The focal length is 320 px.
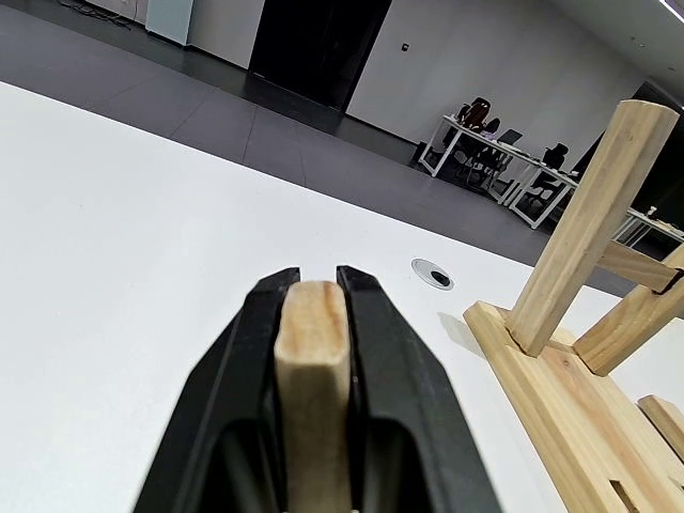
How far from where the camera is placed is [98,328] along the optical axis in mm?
185

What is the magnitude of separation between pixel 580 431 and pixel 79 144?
52.8 cm

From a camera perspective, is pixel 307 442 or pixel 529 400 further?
pixel 529 400

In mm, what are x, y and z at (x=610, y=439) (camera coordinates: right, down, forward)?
(223, 140, 263)

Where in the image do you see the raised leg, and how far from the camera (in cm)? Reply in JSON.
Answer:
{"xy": [313, 363], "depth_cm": 5.9}

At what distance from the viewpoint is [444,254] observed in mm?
502

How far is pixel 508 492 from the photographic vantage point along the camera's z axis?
20.7 centimetres

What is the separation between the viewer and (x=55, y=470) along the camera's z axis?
128 mm

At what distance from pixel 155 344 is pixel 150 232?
0.118 m

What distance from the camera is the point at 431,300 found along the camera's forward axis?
0.374 meters

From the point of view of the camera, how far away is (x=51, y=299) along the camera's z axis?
187 mm

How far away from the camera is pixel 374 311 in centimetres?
7.2

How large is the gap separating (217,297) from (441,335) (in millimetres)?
217

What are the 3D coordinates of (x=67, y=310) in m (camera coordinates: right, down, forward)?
(-0.155, 0.025, 0.186)

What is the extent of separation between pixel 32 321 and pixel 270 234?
0.676 ft

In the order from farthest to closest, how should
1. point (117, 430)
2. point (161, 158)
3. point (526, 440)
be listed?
point (161, 158), point (526, 440), point (117, 430)

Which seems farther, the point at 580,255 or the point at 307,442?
the point at 580,255

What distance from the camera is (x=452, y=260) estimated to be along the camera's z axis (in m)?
0.501
